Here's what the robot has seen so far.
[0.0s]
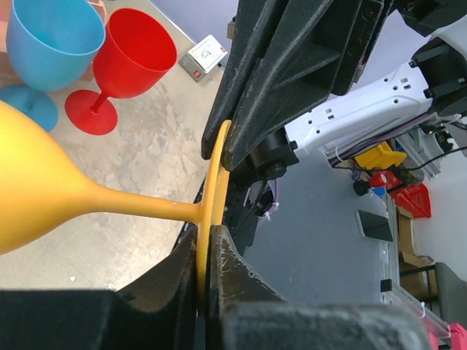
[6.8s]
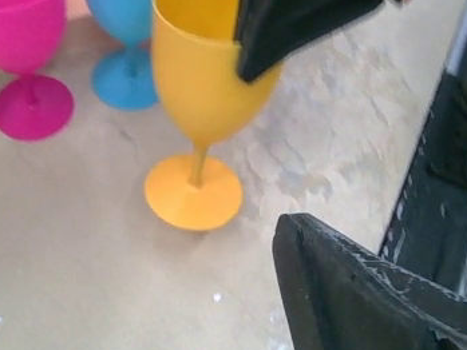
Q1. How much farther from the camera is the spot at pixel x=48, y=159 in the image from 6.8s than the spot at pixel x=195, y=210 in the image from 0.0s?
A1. 349 millimeters.

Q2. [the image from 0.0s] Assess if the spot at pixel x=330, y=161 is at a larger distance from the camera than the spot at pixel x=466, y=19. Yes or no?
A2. Yes.

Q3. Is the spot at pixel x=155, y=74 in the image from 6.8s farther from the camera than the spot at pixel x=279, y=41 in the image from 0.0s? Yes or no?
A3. Yes.

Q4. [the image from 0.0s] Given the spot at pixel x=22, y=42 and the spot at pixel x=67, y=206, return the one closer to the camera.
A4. The spot at pixel x=67, y=206.

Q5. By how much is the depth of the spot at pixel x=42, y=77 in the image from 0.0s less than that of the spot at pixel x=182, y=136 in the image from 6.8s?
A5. 192 millimeters.

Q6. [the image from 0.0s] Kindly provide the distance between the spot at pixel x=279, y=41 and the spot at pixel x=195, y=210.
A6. Approximately 74 millimeters.

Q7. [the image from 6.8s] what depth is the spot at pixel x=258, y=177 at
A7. Approximately 510 millimeters.

